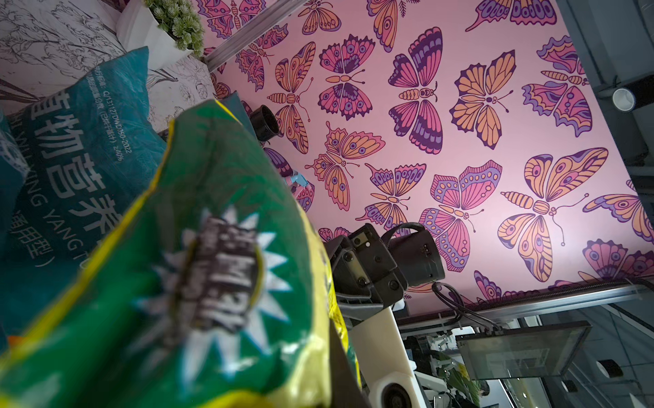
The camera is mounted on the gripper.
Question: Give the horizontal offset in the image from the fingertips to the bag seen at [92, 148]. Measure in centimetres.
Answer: Left: 18.0 centimetres

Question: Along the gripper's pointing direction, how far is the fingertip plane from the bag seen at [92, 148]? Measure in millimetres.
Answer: Roughly 120 millimetres

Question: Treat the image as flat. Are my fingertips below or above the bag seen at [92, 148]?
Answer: Below

